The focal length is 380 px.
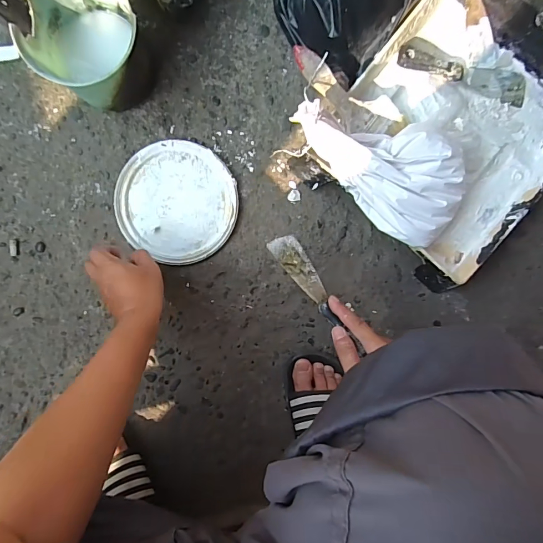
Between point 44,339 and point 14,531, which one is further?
point 44,339

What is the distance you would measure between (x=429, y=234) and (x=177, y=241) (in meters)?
0.360

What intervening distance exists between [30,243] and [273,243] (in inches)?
14.99

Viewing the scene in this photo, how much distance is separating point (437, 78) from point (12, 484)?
67.9cm

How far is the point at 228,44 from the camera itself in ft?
1.897

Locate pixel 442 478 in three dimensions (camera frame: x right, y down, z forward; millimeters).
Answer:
(71, 86, 155)

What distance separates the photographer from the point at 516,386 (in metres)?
0.183

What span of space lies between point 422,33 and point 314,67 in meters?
0.238

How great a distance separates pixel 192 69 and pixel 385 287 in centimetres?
44.4

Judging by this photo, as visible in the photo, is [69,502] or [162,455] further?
[162,455]

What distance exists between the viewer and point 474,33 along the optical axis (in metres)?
0.551

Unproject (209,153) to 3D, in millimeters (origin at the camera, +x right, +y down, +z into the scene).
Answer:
(-92, -175, 569)

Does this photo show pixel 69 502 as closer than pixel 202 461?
Yes

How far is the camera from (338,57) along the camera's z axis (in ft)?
1.756

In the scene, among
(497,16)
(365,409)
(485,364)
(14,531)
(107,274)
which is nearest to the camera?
(485,364)

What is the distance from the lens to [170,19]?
574 mm

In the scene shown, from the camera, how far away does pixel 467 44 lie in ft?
1.830

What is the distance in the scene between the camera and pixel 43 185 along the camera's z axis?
0.581 meters

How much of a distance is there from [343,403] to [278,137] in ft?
1.493

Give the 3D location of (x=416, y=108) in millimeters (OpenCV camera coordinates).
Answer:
(209, -235, 551)

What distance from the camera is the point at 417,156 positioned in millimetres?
468

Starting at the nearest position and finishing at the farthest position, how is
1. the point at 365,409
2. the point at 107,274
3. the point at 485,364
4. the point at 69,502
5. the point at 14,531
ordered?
the point at 485,364 < the point at 365,409 < the point at 14,531 < the point at 69,502 < the point at 107,274

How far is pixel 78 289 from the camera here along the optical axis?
23.14 inches
